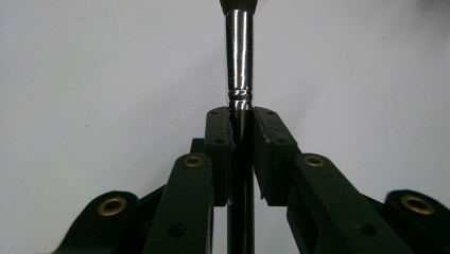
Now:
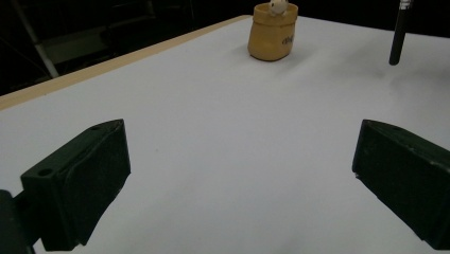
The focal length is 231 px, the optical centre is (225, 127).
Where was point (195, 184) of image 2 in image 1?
[139, 177]
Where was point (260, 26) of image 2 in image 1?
out of view
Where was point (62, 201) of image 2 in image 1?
on the gripper
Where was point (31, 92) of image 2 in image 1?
out of view
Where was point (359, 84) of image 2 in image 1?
[351, 21]
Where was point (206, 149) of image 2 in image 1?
[153, 124]
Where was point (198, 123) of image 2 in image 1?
[143, 82]
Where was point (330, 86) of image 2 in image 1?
[316, 23]
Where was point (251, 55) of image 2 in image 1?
out of view
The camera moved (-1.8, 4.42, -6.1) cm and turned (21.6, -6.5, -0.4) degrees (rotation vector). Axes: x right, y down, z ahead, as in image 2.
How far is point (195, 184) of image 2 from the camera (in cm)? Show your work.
In image 1: (139, 177)
Lens distortion: small
Without the rotation = (139, 177) rotated by (-21.6, 6.5, 0.4) degrees = (155, 277)
Disparity in y = 277 - 184 = 93 px
Pixels from centre = 277 - 127 = 150 px
Depth = (focal length * move down - pixels from centre * move ahead) / disparity = (231 * 4.42 - 150 * (-6.1)) / 93 = (1021.02 - (-915)) / 93 = 1936.02 / 93 = 20.8 cm
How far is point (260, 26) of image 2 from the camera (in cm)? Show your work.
In image 1: out of view, so can't triangulate
Depth ≈ 37.6 cm
